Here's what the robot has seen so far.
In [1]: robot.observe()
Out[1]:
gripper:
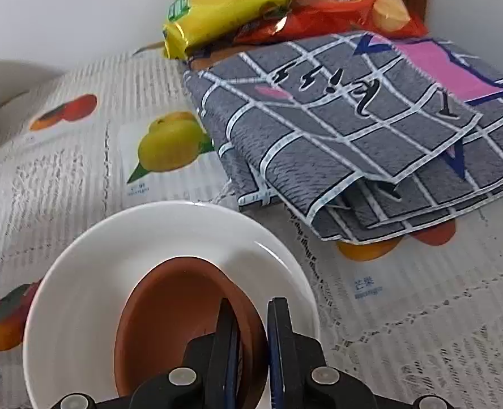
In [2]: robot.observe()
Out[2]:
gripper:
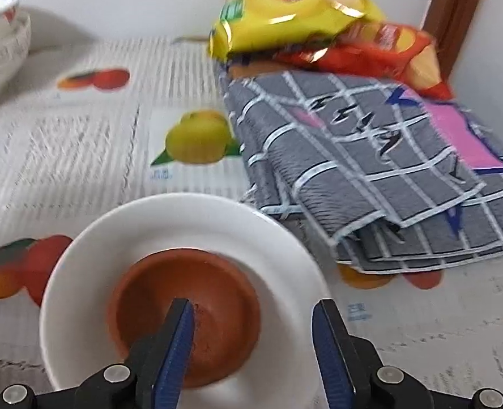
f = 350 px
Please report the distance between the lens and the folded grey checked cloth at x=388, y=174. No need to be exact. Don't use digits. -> Twenty-four centimetres
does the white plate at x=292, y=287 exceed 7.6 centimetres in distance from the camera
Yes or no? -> Yes
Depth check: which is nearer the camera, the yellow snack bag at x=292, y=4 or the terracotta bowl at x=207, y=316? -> The terracotta bowl
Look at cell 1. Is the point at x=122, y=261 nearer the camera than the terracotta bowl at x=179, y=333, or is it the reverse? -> The terracotta bowl at x=179, y=333
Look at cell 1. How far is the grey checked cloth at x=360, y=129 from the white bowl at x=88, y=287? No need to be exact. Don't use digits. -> Eighteen centimetres
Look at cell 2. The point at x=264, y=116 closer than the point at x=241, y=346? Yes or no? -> No
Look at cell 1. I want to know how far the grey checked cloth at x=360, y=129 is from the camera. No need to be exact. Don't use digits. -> Twenty-two centimetres
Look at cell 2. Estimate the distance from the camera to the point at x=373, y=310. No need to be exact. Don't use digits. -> Twenty centimetres
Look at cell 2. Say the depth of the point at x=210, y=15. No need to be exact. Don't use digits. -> Forty-three centimetres
